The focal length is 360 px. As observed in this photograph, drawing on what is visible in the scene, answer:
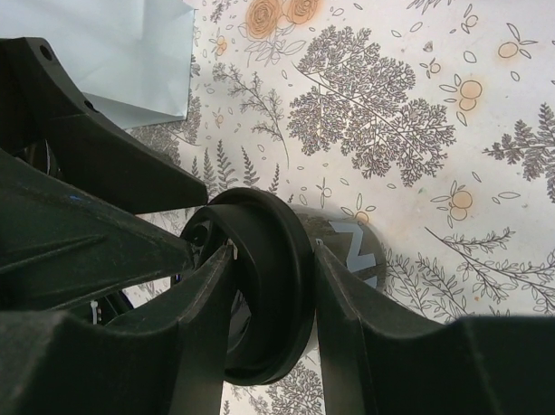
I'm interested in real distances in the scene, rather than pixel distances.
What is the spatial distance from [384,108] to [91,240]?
0.180m

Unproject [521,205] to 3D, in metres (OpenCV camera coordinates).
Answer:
(0.122, -0.001, 0.176)

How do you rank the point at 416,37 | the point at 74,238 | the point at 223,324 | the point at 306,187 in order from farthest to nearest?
1. the point at 306,187
2. the point at 416,37
3. the point at 74,238
4. the point at 223,324

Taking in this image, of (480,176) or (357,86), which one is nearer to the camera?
(480,176)

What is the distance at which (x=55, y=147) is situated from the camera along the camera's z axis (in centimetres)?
19.0

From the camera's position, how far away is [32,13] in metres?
0.251

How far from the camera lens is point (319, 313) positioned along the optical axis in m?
0.123

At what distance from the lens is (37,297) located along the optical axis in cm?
14.0

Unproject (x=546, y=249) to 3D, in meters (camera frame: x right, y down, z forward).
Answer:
(0.130, 0.021, 0.169)

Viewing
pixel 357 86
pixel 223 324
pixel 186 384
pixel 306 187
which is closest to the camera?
pixel 186 384

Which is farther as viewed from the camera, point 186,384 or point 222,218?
point 222,218

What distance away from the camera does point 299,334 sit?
0.445 ft

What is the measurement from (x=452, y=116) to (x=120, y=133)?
184mm

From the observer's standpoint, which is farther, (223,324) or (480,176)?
(480,176)

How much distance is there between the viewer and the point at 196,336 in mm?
75

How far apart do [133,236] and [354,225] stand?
5.43 inches

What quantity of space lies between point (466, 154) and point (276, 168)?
13.4 centimetres

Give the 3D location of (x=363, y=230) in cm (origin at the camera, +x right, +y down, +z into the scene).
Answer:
(5.5, 1.4, 22.5)

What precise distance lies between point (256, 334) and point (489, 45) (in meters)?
0.187

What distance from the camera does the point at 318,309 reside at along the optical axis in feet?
0.415

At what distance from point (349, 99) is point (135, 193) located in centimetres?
14.9

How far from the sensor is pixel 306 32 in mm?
262

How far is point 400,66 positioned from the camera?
217mm
